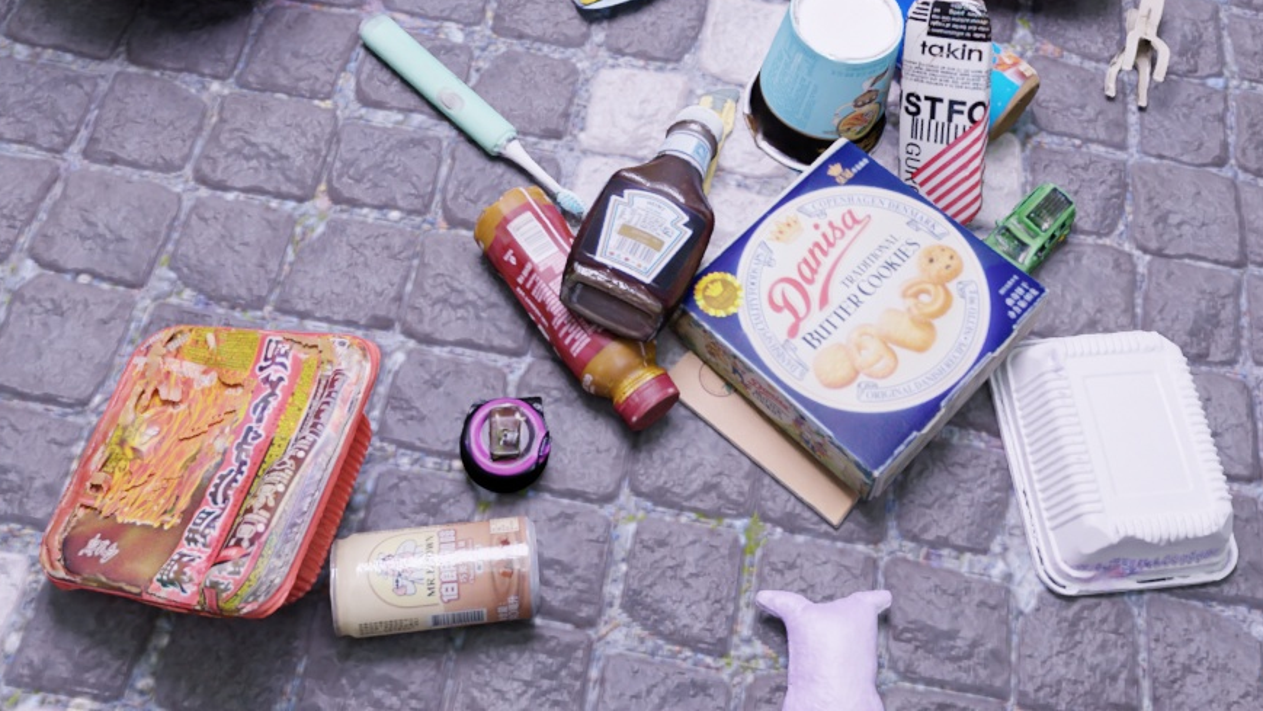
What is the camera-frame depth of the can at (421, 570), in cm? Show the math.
Edge pixels: (329, 591), (538, 569)
Real size parallel to the image plane ≈ 12.2 cm
Size in pixels = √((538 − 329)² + (591 − 569)²) = 210 px
Focal length ≈ 1330 px
Distance = focal length × real size / size in pixels = 1330 × 12.2 / 210 = 77.3 cm
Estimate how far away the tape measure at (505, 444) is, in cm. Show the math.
Edge pixels: (505, 397), (505, 493)
Real size parallel to the image plane ≈ 6.0 cm
Size in pixels = 493 − 397 = 96 px
Distance = focal length × real size / size in pixels = 1330 × 6.0 / 96 = 83.1 cm
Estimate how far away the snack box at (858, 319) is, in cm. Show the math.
Edge pixels: (755, 220), (964, 403)
Real size parallel to the image plane ≈ 18.4 cm
Size in pixels = √((964 − 755)² + (403 − 220)²) = 278 px
Distance = focal length × real size / size in pixels = 1330 × 18.4 / 278 = 88.0 cm
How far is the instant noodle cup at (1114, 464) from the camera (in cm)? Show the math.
Edge pixels: (1083, 334), (1146, 589)
Real size parallel to the image plane ≈ 17.0 cm
Size in pixels = √((1146 − 1083)² + (589 − 334)²) = 263 px
Distance = focal length × real size / size in pixels = 1330 × 17.0 / 263 = 86.0 cm
